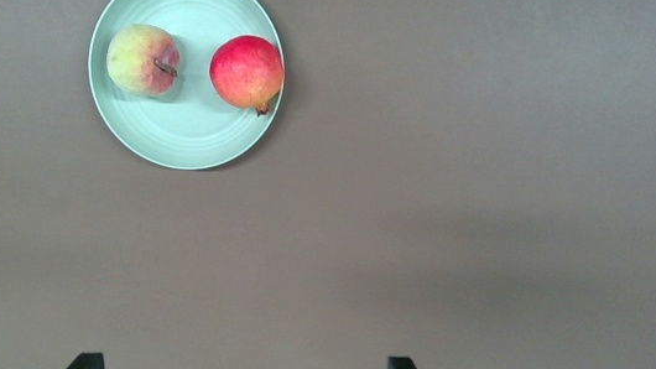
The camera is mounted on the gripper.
[request] Along the viewing direction, how far away is the yellow-pink peach?
[reply] ~51.2 centimetres
[request] Along the viewing direction, how far away is the pale green plate?
[reply] ~59.1 centimetres
[request] Along the viewing direction, how far away is the red pomegranate-like fruit?
[reply] ~50.5 centimetres
